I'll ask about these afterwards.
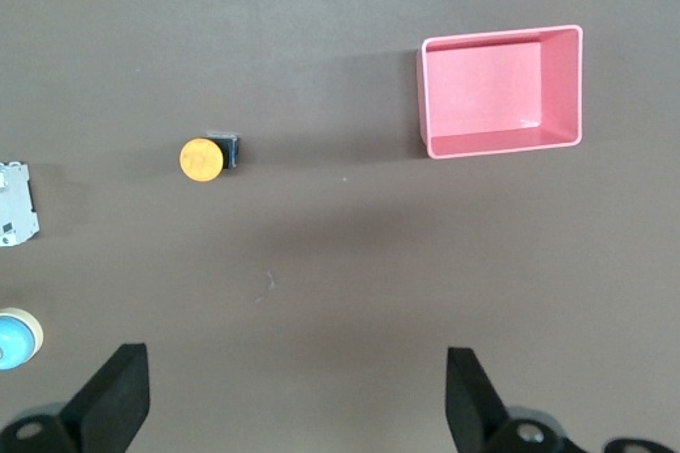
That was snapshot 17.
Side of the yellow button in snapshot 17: left.
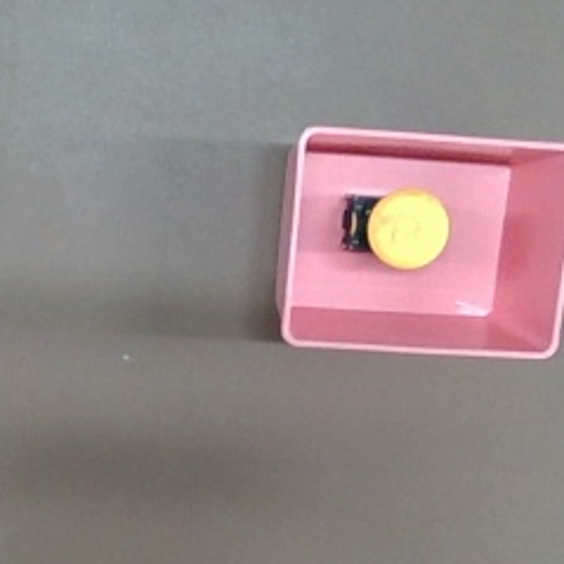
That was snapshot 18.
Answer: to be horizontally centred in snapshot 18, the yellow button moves left.
